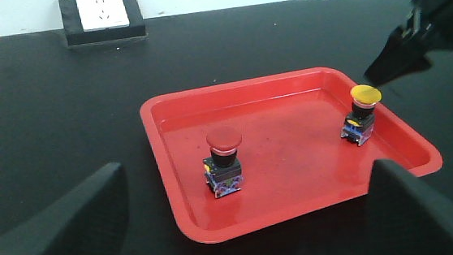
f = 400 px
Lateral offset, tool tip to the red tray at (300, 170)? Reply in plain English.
Close to 65 mm to the right.
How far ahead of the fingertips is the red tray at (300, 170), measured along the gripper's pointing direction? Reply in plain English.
Looks like 324 mm.
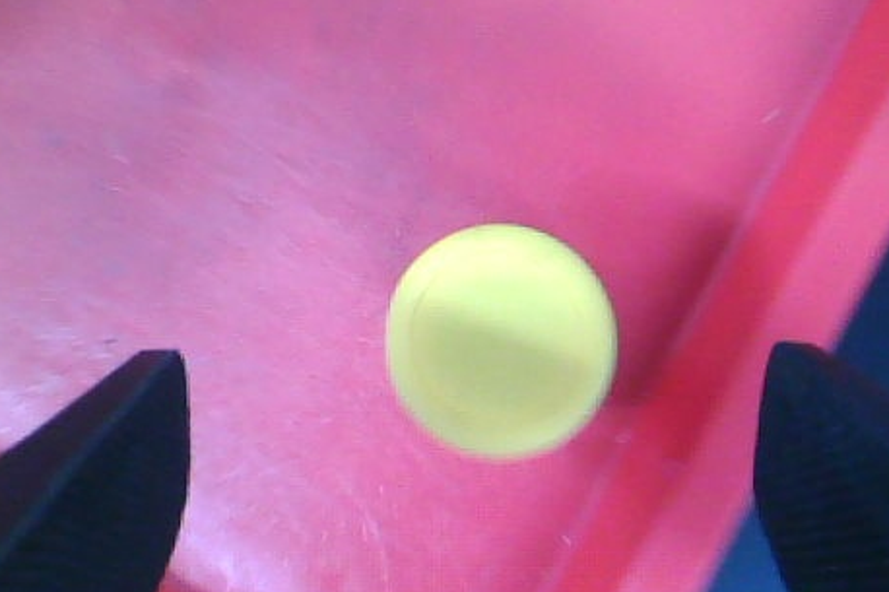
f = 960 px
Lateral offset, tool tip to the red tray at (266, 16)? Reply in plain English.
Close to 55 mm to the left.
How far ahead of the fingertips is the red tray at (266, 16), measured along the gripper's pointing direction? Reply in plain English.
Looks like 157 mm.
